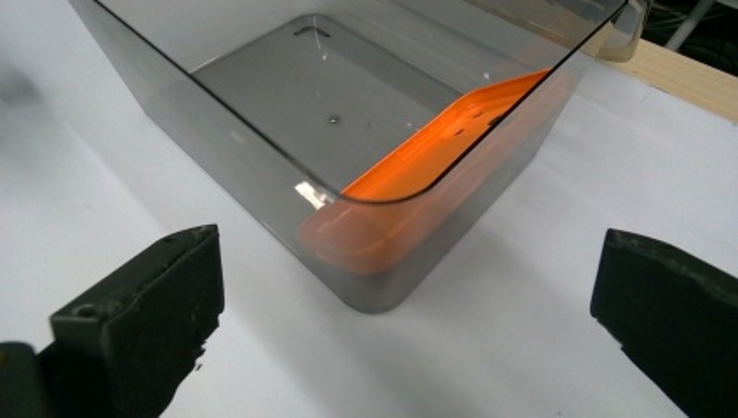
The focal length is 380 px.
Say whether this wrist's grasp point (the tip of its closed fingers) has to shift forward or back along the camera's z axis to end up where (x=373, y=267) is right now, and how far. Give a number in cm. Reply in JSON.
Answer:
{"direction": "forward", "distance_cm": 2.2}

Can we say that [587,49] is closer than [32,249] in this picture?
Yes

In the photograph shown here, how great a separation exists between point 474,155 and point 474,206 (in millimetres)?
67

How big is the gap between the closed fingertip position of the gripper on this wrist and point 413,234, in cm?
1.5

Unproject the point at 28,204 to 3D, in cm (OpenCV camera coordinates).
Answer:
(-19.6, -0.3, 21.7)

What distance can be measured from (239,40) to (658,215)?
1.026 feet

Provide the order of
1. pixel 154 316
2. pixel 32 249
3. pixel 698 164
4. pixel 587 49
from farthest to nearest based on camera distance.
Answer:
pixel 698 164
pixel 32 249
pixel 587 49
pixel 154 316

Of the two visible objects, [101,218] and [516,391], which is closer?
[516,391]

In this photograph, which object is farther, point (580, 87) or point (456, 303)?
point (580, 87)

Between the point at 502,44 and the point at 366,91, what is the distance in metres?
0.119

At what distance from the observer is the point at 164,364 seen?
0.221 ft

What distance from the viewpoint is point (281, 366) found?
171mm

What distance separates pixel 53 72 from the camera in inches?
10.99

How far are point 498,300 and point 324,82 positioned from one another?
18.7 centimetres

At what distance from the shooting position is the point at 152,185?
0.734 ft

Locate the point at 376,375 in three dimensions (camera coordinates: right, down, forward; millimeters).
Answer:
(4, 74, 169)

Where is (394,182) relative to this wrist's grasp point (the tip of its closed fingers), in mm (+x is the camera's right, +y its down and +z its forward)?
(6, -24, 105)

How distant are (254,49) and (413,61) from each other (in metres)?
0.123

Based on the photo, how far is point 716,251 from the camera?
202mm

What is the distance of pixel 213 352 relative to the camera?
17.4 centimetres

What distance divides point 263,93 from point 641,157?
253 millimetres

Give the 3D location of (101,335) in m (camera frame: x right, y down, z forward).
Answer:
(-0.038, 0.018, 0.054)

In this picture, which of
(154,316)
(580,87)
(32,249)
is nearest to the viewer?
(154,316)

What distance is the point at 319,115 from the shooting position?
0.834 ft

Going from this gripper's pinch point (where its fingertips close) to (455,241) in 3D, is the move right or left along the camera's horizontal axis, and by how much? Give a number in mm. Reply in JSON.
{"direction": "right", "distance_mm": 36}

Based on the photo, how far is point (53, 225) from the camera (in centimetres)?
21.0

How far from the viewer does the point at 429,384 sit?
16.7 centimetres
